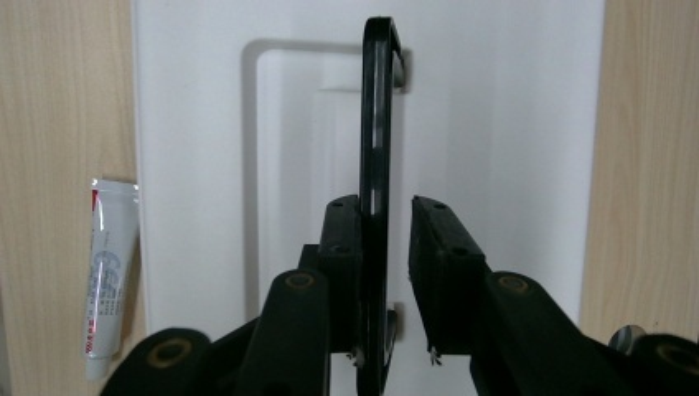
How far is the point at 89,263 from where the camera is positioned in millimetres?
238

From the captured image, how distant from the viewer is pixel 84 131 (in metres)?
0.239

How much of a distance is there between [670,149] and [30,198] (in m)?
0.523

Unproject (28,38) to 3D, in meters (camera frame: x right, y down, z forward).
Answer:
(-0.203, -0.102, 0.227)

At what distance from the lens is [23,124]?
232 millimetres

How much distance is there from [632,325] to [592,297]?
2.25 inches

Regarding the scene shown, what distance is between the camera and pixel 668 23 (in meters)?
0.314

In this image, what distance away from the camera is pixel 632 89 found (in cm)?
31.5

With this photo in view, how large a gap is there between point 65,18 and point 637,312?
52.9cm

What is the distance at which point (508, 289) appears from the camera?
0.069 m

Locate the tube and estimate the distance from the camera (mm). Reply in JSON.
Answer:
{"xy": [106, 264], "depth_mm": 238}

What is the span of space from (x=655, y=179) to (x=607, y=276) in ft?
0.332

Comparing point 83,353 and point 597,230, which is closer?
point 83,353

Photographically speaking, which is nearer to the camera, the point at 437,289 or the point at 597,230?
the point at 437,289

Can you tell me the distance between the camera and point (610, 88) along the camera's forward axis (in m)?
0.311

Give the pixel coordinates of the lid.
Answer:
(495, 124)

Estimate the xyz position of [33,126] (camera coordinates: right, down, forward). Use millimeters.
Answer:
(-206, -48, 233)

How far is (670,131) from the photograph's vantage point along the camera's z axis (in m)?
0.328

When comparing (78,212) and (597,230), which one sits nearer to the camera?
(78,212)

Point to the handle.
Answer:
[376, 106]
